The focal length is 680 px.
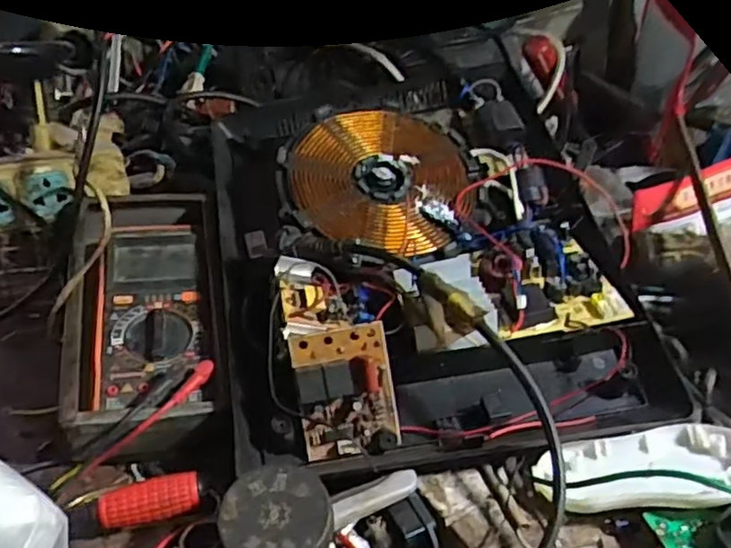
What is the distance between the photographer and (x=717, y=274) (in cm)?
50.1

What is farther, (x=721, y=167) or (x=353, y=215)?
(x=721, y=167)

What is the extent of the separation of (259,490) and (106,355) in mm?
162

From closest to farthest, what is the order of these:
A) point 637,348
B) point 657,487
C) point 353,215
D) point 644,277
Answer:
point 657,487 → point 637,348 → point 353,215 → point 644,277

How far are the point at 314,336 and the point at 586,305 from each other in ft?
0.611

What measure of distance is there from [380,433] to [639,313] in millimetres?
186

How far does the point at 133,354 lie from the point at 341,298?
0.477ft

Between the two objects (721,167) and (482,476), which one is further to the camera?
(721,167)

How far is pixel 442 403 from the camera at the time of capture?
44.6 cm

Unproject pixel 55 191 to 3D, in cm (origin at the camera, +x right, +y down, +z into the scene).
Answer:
(-24.5, -6.5, 53.4)

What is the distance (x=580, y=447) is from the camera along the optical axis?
0.417 m

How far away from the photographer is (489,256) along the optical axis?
0.493m

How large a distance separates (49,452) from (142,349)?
91mm

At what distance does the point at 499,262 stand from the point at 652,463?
16.1 centimetres

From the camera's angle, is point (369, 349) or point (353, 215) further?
point (353, 215)

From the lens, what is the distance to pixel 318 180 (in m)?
0.520

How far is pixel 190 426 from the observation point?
42.9cm

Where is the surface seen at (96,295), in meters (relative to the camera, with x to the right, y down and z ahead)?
(-0.194, 0.015, 0.489)

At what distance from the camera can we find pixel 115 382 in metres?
0.440

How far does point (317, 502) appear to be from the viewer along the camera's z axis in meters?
0.355

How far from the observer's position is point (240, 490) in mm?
360

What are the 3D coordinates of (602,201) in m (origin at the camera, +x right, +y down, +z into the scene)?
(0.212, -0.065, 0.604)

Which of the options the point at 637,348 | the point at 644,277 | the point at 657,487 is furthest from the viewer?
the point at 644,277
